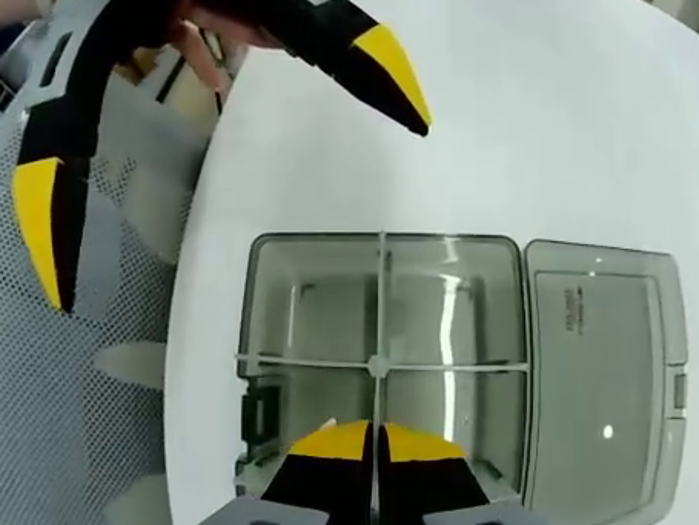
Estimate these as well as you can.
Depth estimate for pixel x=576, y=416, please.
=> 4.3 in
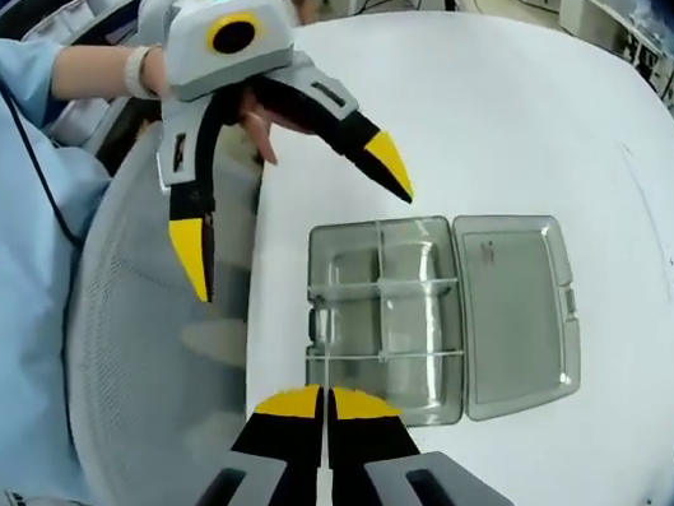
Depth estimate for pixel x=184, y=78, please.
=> 4.2 in
